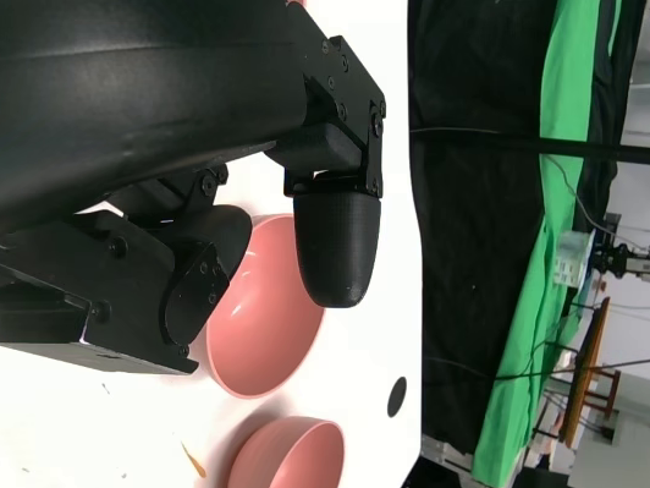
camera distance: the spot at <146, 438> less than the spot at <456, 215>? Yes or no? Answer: yes
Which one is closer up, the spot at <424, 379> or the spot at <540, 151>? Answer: spot at <540, 151>
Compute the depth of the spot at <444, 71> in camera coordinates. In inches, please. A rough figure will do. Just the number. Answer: 32
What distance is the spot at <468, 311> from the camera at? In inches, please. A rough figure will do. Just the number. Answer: 38
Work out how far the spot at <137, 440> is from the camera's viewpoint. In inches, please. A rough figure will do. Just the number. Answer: 12
